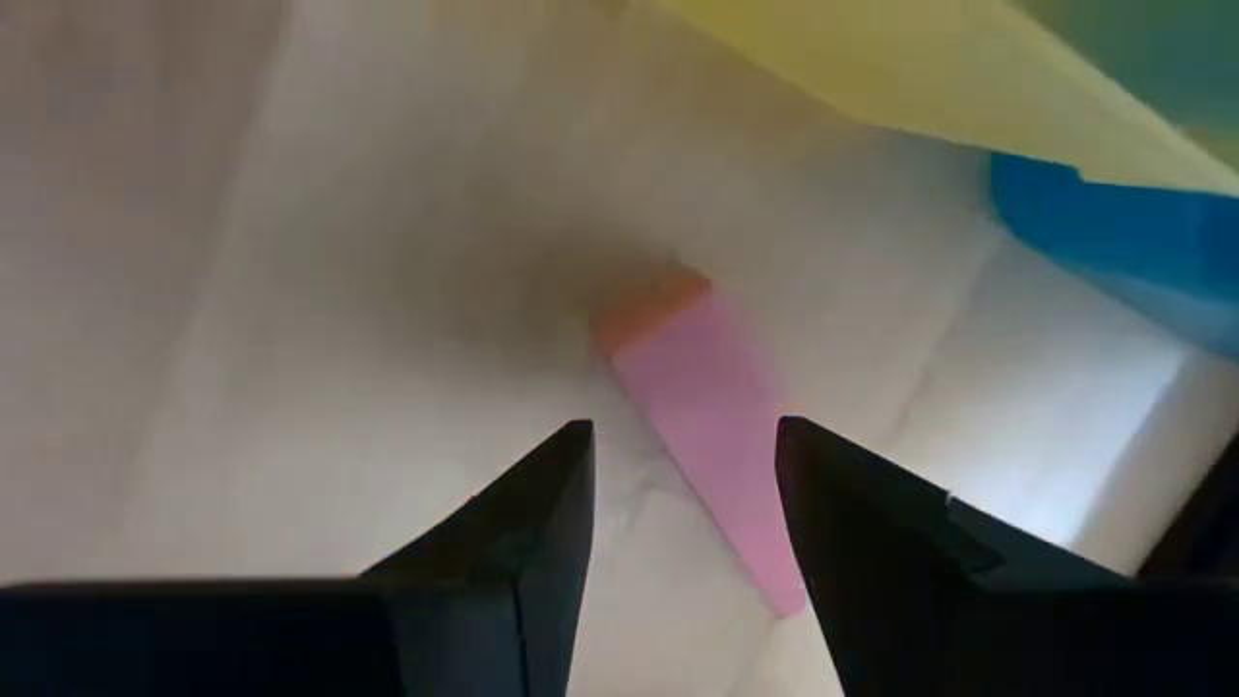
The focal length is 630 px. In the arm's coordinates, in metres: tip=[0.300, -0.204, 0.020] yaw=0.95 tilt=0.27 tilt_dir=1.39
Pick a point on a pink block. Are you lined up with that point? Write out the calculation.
Pink block: at (690, 368)
Spot straight below the gripper: (661, 434)
Gap right in the picture: about 0.005 m
Gap up in the picture: about 0.012 m
Picture right, in the arm's axes = (cos(yaw), sin(yaw)) = (cos(0.95), sin(0.95)) = (0.582, 0.813)
Picture up, in the arm's axes = (-sin(yaw), cos(yaw)) = (-0.813, 0.582)
Move = gap right * picture right + gap up * picture up = 0.005 * (0.582, 0.813) + 0.012 * (-0.813, 0.582) = (-0.007, 0.011) m
New position = tip + move = (0.300, -0.204) + (-0.007, 0.011) = (0.293, -0.193) m
Distance to move = sqrt((-0.007)^2 + 0.011^2) = 0.013 m
Lined up (within 0.02 m)? 0.013 < 0.02, so yes
